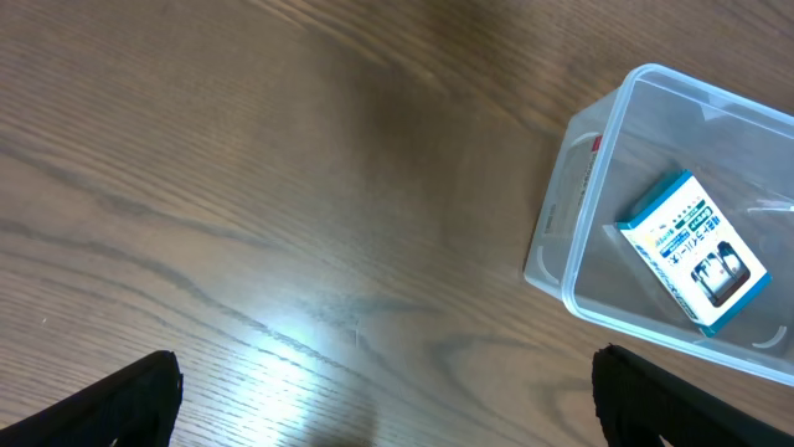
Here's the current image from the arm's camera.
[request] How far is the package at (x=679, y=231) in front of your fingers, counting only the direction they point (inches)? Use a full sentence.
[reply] Measured along the approach axis, the fingertips are short of the package at (x=679, y=231) by 9.5 inches.
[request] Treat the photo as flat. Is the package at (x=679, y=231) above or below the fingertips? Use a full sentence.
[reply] In the photo, the package at (x=679, y=231) is above the fingertips.
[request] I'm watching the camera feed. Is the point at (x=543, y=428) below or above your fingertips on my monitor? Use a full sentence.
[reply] The point at (x=543, y=428) appears below the fingertips in the 2D image.
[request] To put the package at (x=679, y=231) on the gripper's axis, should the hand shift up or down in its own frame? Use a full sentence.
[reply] In the end effector's frame, pointing straight at the package at (x=679, y=231) requires the gripper to move down.
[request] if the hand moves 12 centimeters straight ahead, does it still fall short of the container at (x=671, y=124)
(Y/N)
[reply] Y.
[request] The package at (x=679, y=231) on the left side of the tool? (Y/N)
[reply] N.
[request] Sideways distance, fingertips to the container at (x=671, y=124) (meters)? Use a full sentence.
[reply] The off-center distance of the container at (x=671, y=124) from the gripper centerline is 0.237 meters right.
